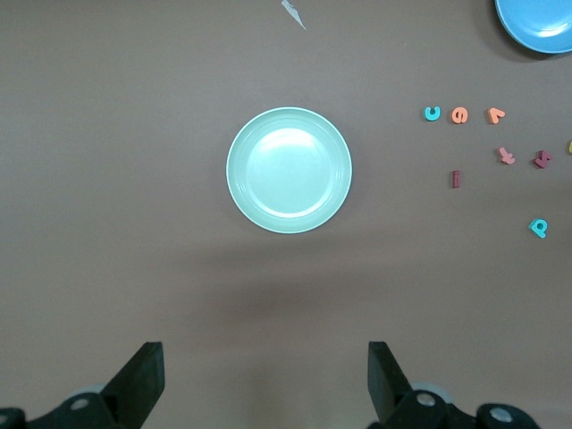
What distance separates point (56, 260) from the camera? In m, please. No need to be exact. 0.58m.
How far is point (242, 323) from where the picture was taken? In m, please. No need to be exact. Roughly 0.61m from the viewpoint.
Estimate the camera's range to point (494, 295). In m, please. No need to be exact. That's 0.61m.
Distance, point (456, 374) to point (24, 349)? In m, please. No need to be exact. Around 0.78m, point to point.
